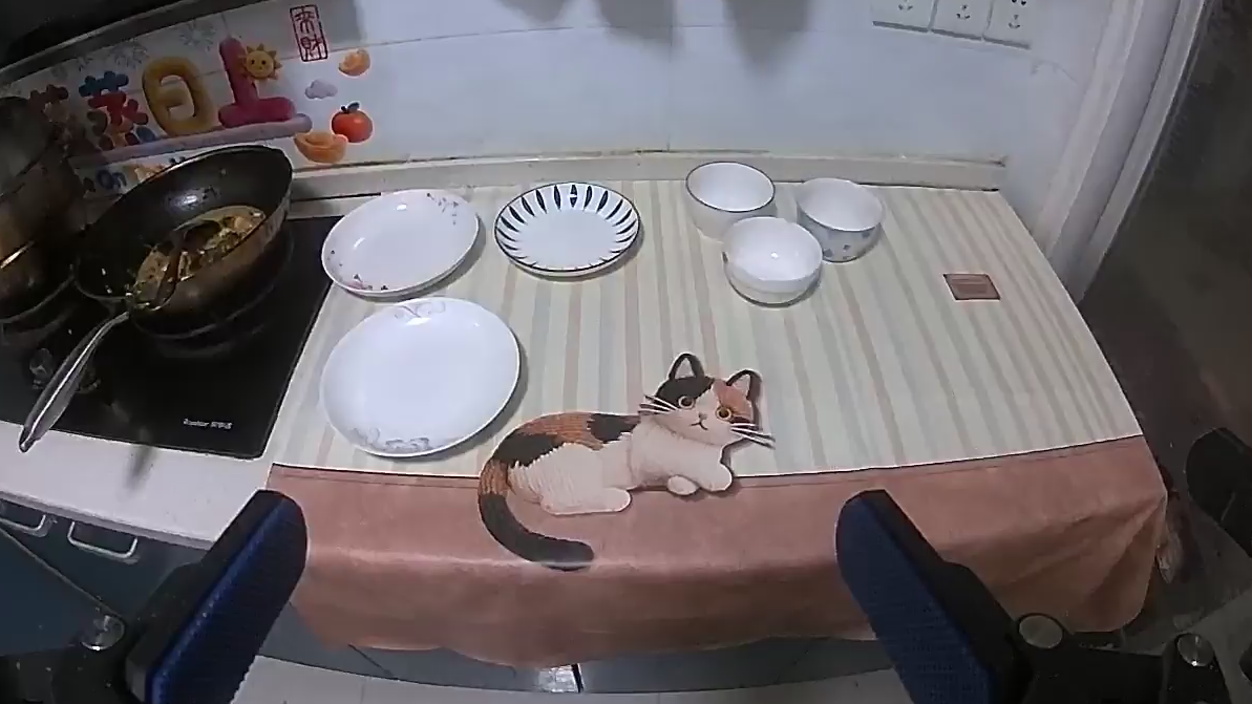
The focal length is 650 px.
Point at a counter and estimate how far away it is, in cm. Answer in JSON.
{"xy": [934, 349], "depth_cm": 66.4}
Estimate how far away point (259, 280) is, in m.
0.71
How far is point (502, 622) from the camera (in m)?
0.58
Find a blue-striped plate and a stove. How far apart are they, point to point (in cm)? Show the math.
Blue-striped plate: pixel (567, 229), depth ≈ 85.3 cm
Stove: pixel (147, 370), depth ≈ 70.2 cm
Difference in the image plane ≈ 57.2 cm
Depth difference = 85.3 - 70.2 = 15.1 cm
Distance = sqrt(difference in the image plane^2 + depth difference^2) = sqrt(57.2^2 + 15.1^2) = 59.2 cm
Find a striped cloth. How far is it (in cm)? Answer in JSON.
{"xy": [882, 391], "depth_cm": 63.0}
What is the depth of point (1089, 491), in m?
0.51
